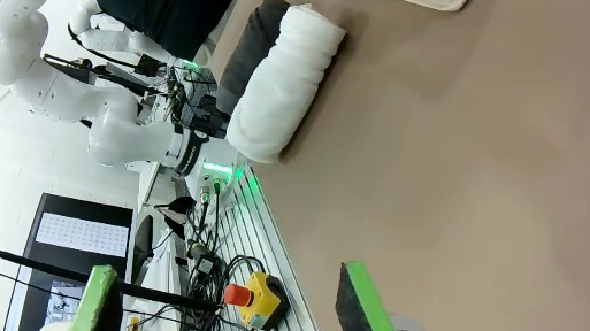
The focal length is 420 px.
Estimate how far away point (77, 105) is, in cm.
95.2
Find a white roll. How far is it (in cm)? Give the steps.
Position in the image: (280, 91)
Edge pixels: (246, 155), (321, 14)
Apparent size = √((321 - 246)² + (155 - 14)²) = 160 px
Real size ≈ 20.7 cm
Distance = focal length · real size / apparent size = 420 · 20.7 / 160 = 54.3 cm
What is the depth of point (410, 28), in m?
0.39
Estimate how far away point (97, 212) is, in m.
1.46
